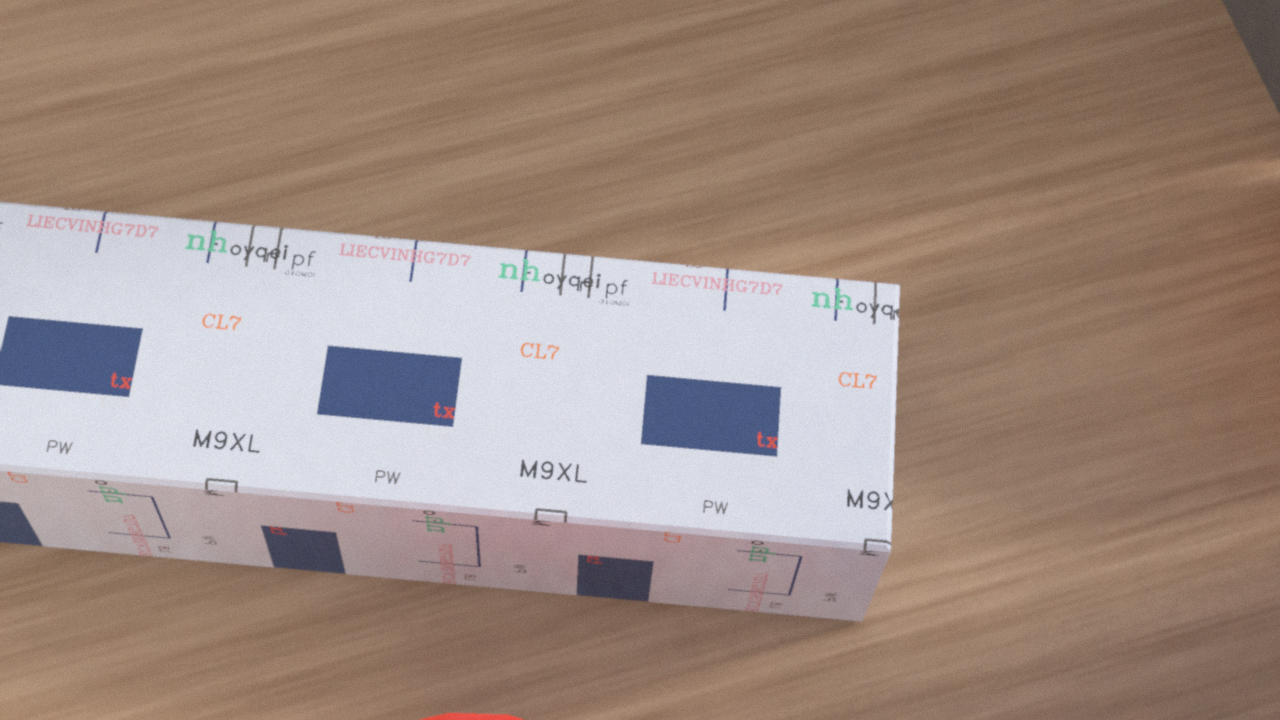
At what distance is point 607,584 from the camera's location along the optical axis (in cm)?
35.9

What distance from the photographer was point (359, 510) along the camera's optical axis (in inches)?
13.30

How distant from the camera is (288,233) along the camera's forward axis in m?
0.354

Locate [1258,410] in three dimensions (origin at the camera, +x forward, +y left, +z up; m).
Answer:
(0.386, -0.110, -0.009)

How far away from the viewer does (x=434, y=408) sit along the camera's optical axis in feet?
1.121

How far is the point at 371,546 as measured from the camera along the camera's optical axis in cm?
35.2

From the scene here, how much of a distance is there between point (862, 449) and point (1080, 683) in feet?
0.194

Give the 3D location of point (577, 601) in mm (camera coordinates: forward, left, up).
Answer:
(365, 10, -41)

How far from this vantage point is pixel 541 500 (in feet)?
1.102

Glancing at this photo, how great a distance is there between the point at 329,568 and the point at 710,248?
0.298ft

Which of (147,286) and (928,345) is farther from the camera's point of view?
(928,345)

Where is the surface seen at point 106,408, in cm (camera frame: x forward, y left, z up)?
(33.9, 8.3, -0.8)

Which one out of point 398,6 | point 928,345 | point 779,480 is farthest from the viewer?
point 398,6

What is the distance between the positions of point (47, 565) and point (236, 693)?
40 mm

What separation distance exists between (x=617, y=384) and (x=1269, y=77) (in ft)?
0.499

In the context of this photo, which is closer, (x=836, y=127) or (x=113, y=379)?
(x=113, y=379)

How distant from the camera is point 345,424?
0.340 metres

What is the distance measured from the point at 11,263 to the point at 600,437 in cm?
9.9

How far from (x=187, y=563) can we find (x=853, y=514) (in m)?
0.113

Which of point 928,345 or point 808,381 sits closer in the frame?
point 808,381

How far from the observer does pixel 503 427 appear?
341mm

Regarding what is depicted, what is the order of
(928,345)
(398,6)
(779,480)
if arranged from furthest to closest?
(398,6) → (928,345) → (779,480)

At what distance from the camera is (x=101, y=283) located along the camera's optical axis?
349 mm
